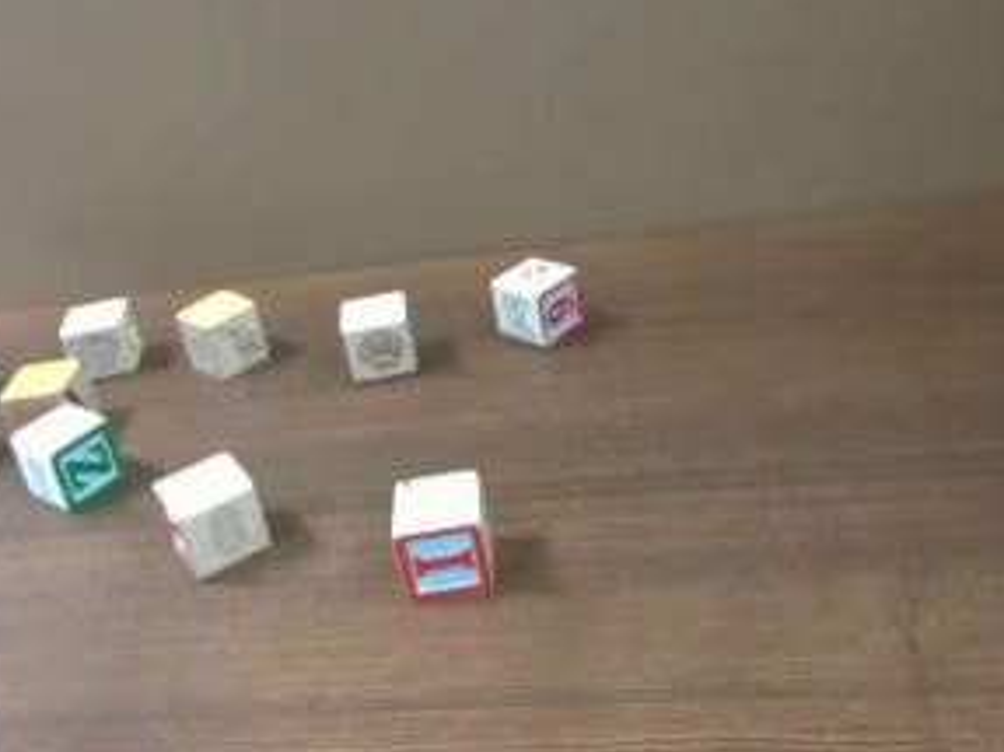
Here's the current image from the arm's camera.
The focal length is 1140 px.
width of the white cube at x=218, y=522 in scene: 3.0 cm
